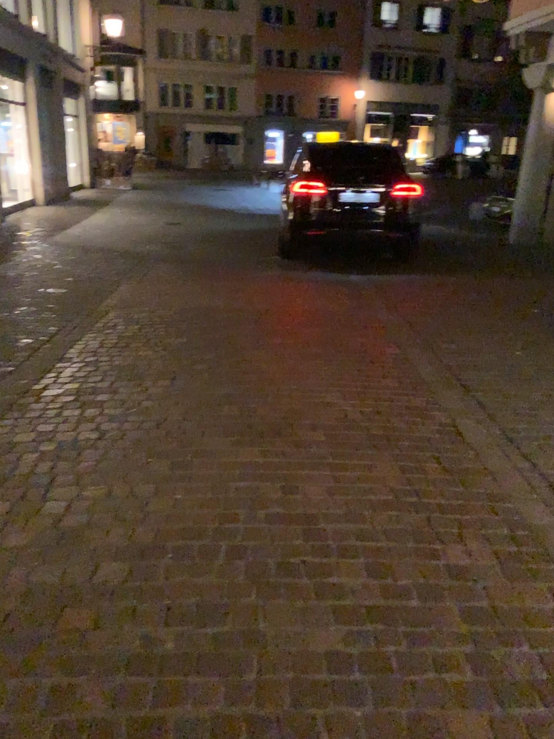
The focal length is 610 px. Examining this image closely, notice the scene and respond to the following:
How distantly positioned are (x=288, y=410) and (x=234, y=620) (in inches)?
66.6

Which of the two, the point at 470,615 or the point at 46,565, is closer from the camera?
the point at 470,615

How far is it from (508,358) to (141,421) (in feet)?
9.24

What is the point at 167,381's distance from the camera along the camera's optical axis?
12.8 ft

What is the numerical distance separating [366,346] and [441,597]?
9.23ft

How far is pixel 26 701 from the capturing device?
1.62 meters

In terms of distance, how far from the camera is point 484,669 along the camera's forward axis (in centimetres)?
177

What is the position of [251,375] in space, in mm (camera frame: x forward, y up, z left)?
(4027, -92, 164)

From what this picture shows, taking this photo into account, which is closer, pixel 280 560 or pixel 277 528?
pixel 280 560

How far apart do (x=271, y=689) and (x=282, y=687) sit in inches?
1.3

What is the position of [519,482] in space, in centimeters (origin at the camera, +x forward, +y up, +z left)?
(287, -57, -114)

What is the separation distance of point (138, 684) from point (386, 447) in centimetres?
178

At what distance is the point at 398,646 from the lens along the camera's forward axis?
183 centimetres

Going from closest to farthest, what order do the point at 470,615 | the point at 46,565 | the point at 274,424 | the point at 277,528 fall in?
the point at 470,615, the point at 46,565, the point at 277,528, the point at 274,424

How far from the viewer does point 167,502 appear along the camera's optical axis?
2561 millimetres

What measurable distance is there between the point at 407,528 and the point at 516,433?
1.28 metres

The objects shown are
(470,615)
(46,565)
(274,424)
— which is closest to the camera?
(470,615)

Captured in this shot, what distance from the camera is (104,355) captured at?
4410 mm

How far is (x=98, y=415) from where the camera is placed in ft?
11.2

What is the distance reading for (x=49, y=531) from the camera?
237 cm

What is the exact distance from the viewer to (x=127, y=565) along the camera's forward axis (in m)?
2.16

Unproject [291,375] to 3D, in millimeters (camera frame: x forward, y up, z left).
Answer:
(4051, -92, -103)
